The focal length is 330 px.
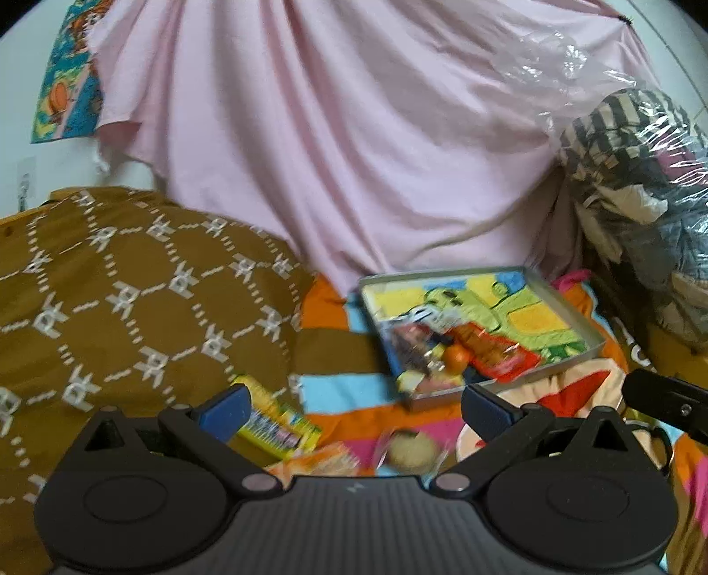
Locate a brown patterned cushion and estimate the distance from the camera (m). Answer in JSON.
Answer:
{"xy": [132, 300], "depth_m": 0.260}

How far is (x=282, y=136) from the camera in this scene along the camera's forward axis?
42.6cm

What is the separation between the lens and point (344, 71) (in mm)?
437

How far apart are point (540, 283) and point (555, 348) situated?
0.16 m

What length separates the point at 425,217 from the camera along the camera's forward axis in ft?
1.73

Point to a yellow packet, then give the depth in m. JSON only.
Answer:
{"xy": [279, 421], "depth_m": 0.299}

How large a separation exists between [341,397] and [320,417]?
0.04 m

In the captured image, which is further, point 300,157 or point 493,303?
point 493,303

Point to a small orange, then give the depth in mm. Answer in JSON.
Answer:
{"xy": [456, 358], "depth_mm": 380}

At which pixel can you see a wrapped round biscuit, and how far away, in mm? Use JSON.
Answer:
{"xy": [410, 450], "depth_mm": 281}

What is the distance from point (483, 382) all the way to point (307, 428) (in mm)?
202

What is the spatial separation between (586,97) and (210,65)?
62.8 cm

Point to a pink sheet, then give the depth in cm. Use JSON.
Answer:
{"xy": [336, 140], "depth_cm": 48.2}

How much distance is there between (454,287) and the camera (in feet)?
1.85

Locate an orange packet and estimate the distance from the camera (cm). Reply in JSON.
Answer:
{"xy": [323, 459], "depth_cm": 26.2}

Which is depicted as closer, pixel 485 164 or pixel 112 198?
pixel 112 198

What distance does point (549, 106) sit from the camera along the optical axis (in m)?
0.50

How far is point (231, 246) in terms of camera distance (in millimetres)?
373

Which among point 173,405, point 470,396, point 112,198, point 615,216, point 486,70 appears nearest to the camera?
point 470,396

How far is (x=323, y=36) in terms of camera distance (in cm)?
40.7

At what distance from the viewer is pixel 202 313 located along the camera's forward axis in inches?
12.20

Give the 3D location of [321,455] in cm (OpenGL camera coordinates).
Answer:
(-2.9, -14.9, -26.6)

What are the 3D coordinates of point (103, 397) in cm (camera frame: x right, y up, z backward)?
(-20.0, -8.3, -19.4)
